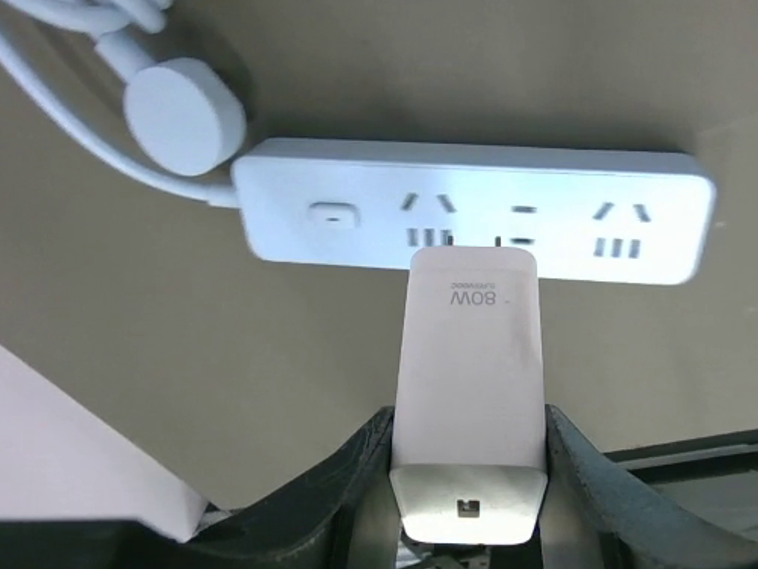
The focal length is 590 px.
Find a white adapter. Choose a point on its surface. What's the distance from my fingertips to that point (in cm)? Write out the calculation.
Where the fingertips would meet: pixel (470, 420), depth ≈ 14.9 cm
White adapter: pixel (469, 407), depth ≈ 11.9 cm
Ahead = object depth − fingertip depth = 11.9 − 14.9 = -3.0 cm
Right of the fingertips ≈ 0.0 cm
Down from the fingertips ≈ -0.6 cm
Straight-line distance = √(ahead² + right² + down²) = √((-3.0)² + 0.0² + (-0.6)²) = 3.1 cm
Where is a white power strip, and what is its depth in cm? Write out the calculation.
Pixel: (601, 215)
Edge pixels: (241, 202), (708, 220)
Size in the image = √((708 − 241)² + (220 − 202)²) = 467 px
Real size ≈ 17.2 cm
Depth = focal length × real size / size in the image = 590 × 17.2 / 467 = 21.7 cm
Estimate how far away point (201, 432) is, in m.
0.401
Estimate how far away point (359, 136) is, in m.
0.230
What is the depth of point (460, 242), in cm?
22.3
